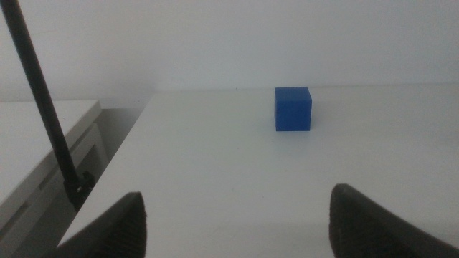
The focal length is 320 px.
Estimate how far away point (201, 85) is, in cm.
63.1
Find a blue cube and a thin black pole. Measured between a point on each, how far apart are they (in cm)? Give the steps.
Blue cube: at (292, 108), depth ≈ 45.5 cm
Thin black pole: at (44, 100), depth ≈ 40.6 cm
Gap in the image plane ≈ 31.9 cm
Depth gap = 45.5 - 40.6 = 4.9 cm
Distance = sqrt(gap in the image plane^2 + depth gap^2) = sqrt(31.9^2 + 4.9^2) = 32.3 cm
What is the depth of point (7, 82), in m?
0.66
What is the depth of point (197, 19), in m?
0.57
